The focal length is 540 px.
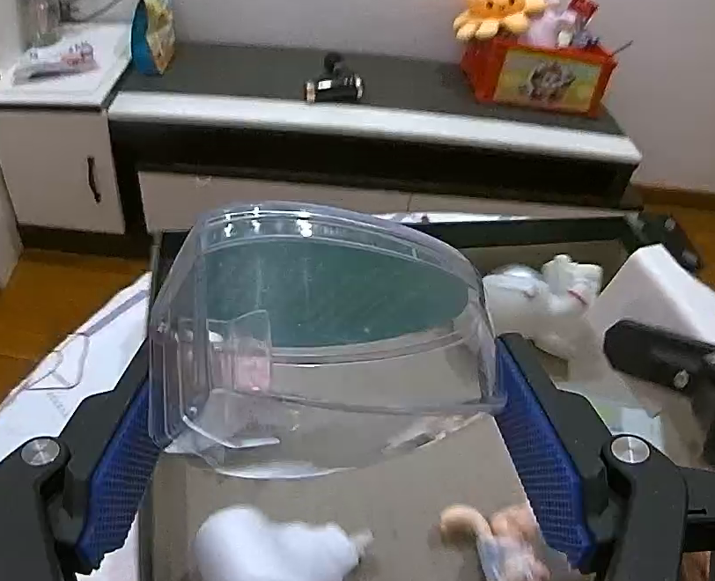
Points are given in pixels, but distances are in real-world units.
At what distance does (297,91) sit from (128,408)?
1096mm

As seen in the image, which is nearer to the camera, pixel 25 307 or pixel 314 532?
pixel 314 532

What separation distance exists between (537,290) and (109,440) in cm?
24.5

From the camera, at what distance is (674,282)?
0.538 feet

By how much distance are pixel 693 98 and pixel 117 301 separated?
5.677 feet

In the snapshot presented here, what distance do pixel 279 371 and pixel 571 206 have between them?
1210 mm

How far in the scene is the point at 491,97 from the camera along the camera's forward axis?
3.771ft

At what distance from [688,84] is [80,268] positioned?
1798 mm

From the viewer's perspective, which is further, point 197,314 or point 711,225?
point 711,225

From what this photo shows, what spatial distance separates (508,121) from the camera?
111.3cm

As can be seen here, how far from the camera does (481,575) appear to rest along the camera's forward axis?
213 mm

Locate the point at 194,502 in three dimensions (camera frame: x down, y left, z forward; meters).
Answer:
(0.096, 0.070, 0.220)

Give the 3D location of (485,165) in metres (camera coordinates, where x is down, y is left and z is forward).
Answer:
(-0.260, -0.274, 1.108)

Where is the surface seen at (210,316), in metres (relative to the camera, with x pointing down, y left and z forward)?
(0.004, 0.020, 0.073)

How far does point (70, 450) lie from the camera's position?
7.4 centimetres

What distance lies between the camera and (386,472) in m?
0.245

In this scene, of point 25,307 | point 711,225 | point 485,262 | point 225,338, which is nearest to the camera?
point 225,338

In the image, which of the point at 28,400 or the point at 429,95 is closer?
the point at 28,400

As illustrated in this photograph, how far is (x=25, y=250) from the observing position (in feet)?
3.950

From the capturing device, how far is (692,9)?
3.854 feet

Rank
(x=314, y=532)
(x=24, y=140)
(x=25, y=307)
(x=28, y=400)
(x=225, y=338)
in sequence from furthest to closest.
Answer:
(x=25, y=307) > (x=24, y=140) > (x=28, y=400) > (x=314, y=532) > (x=225, y=338)

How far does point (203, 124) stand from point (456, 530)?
93.6cm

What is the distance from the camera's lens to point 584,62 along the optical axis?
1.084m
